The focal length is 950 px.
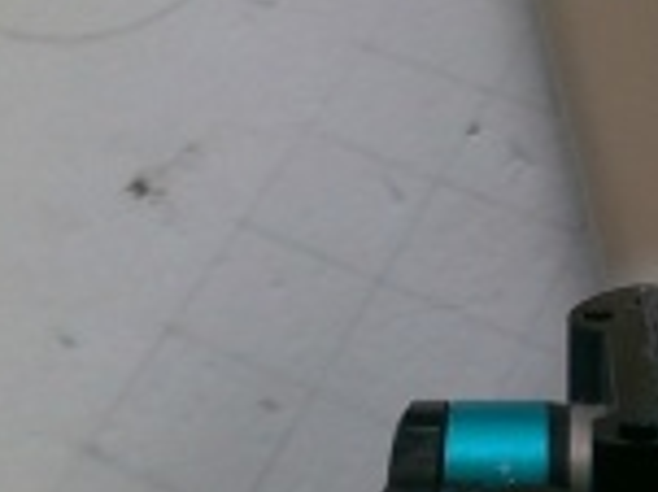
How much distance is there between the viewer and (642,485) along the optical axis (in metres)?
0.067

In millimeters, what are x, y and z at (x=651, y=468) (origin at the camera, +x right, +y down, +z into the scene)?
(24, 16, 66)

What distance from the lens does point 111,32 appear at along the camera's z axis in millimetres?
179

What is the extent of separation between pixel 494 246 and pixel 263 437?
0.143ft

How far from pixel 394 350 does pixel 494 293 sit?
0.017 m

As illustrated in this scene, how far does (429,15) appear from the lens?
0.169 meters

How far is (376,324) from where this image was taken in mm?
138

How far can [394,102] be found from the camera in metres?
0.160

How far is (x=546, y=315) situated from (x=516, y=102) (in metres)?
0.040

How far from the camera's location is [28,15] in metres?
0.184

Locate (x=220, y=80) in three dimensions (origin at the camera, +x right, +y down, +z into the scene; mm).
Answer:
(-17, -27, 169)

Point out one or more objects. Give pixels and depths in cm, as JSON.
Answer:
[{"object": "gridded mat", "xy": [23, 198], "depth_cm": 16.2}, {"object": "spoon", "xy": [616, 67], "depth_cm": 14.0}]

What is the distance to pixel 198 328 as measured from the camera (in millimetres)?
143

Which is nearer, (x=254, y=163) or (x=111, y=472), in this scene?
(x=111, y=472)

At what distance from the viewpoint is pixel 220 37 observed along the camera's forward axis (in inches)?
6.85

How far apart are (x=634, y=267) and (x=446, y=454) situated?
0.056 meters

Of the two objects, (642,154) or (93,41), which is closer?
(642,154)

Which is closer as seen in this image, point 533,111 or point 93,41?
point 533,111
